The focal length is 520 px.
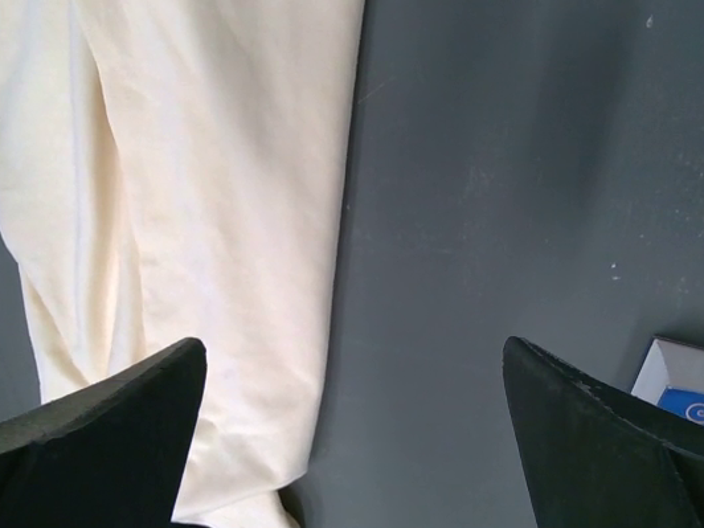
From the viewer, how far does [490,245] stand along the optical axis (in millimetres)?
210

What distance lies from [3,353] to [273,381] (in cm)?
26.0

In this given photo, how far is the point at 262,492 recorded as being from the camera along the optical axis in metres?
0.298

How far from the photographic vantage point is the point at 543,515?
0.114 meters

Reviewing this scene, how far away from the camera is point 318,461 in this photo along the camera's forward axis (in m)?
0.309

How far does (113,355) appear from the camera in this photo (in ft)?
1.051

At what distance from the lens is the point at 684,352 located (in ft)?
0.622

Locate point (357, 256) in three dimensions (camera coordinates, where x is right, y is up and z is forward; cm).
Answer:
(0.3, 0.3, 23.6)

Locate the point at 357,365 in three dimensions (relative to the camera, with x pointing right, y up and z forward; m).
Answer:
(0.003, -0.052, 0.264)

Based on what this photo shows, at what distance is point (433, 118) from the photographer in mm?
197

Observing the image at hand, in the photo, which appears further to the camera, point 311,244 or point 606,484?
point 311,244

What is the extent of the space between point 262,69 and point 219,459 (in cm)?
22.5

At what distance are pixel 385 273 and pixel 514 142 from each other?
0.080 meters

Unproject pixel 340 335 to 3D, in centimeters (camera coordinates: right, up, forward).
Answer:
(-0.6, -3.6, 26.0)

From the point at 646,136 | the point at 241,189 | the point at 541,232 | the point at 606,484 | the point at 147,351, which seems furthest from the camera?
the point at 147,351

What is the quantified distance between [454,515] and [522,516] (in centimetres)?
3.8

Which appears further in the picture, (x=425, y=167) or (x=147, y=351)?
(x=147, y=351)

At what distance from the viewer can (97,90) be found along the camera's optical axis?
0.232 m

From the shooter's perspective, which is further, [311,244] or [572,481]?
[311,244]

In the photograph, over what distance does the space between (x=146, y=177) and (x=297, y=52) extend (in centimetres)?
10.0

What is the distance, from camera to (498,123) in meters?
0.189

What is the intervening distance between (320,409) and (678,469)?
23.7cm

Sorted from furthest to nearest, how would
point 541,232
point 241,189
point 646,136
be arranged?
point 241,189
point 541,232
point 646,136
